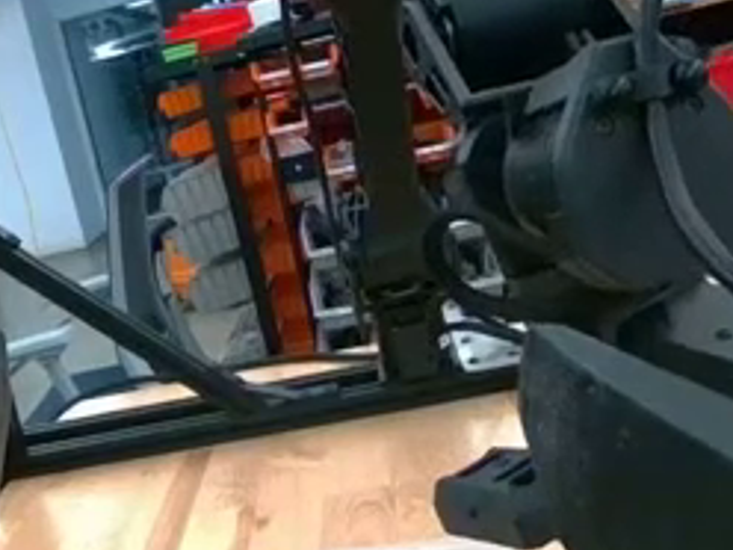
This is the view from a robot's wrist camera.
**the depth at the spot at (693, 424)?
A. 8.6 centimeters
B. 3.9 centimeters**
A.

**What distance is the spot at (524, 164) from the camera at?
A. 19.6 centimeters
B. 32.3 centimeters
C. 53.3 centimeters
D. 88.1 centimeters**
B.

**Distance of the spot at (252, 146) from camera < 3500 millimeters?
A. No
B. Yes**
B.

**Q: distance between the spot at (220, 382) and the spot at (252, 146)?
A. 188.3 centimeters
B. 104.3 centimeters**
A.

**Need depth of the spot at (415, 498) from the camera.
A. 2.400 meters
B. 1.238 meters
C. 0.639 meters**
C.

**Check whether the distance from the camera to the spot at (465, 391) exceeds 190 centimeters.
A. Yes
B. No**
B.

